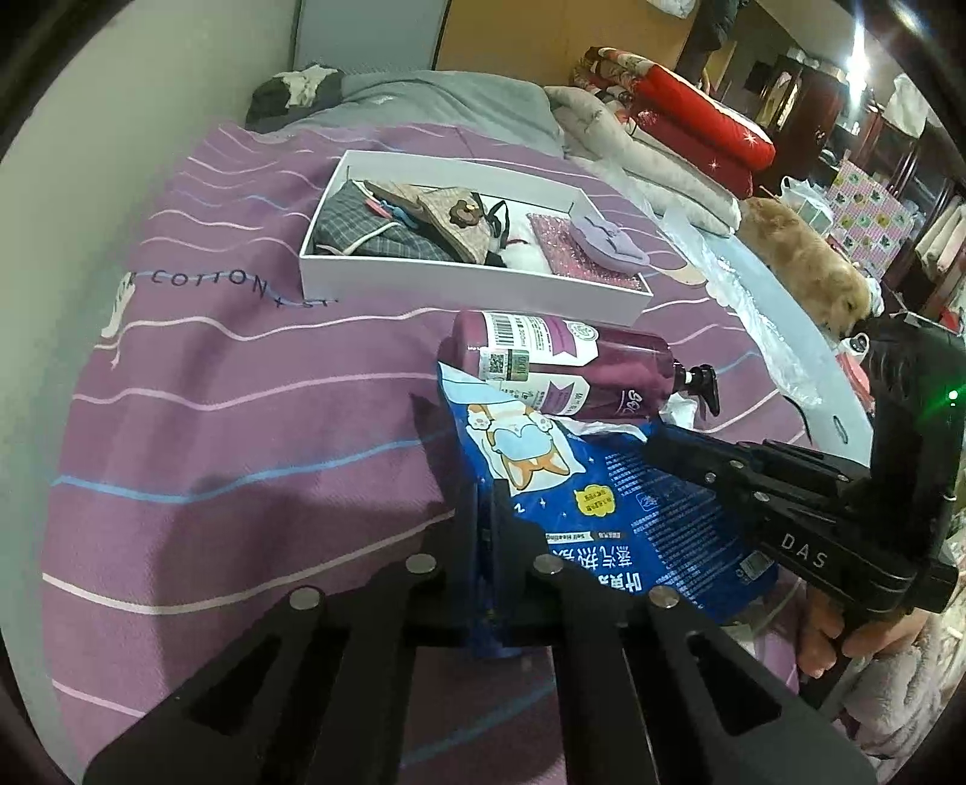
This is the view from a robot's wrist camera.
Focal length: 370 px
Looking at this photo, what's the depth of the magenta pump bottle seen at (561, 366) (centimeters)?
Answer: 18.7 cm.
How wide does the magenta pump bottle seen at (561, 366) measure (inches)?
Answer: 2.1 in.
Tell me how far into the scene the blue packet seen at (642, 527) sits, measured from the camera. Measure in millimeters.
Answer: 152 mm.
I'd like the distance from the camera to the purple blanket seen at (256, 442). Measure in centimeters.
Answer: 14.0 cm.
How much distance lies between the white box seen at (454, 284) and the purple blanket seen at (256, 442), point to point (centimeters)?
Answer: 15.9 cm.
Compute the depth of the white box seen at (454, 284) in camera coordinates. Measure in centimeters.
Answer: 23.9 cm.
